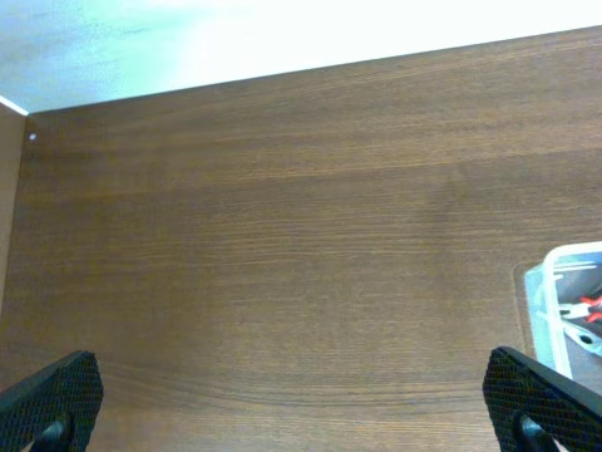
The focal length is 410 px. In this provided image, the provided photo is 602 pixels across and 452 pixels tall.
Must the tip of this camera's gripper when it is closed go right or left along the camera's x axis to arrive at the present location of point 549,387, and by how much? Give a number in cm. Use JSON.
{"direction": "right", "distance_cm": 4.7}

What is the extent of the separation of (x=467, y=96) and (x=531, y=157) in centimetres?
10.3

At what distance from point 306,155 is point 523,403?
17.86 inches

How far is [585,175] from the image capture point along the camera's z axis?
437 millimetres

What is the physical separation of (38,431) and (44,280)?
58.6cm

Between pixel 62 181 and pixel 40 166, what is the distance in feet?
0.168

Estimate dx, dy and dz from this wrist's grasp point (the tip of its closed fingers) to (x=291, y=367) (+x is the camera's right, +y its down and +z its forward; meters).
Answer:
(-0.009, 0.127, 0.369)

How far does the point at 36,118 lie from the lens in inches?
24.95

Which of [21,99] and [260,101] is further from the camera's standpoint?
[21,99]

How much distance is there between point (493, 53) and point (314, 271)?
0.340 meters

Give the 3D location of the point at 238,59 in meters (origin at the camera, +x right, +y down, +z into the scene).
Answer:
(-0.081, -0.215, 0.524)

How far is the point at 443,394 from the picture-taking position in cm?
42.3

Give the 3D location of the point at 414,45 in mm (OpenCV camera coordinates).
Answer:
(140, -222, 502)

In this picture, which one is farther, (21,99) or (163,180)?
(21,99)

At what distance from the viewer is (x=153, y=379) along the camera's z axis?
498 mm

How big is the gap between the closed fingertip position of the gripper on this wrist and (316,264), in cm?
38.9

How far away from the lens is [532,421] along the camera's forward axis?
79mm

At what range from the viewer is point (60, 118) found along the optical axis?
24.50 inches

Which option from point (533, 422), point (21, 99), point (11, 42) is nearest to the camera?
point (533, 422)

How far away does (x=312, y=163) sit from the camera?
51.1 centimetres

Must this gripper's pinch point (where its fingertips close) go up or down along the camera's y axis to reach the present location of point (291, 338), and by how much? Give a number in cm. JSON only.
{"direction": "down", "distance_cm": 9.6}

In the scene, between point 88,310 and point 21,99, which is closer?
point 88,310

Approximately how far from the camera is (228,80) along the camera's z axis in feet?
1.858

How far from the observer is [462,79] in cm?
49.1

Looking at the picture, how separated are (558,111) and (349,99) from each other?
239 millimetres

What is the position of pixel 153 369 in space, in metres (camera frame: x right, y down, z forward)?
(-0.183, 0.178, 0.501)

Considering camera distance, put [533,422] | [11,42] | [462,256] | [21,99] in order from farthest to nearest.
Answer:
[21,99], [11,42], [462,256], [533,422]
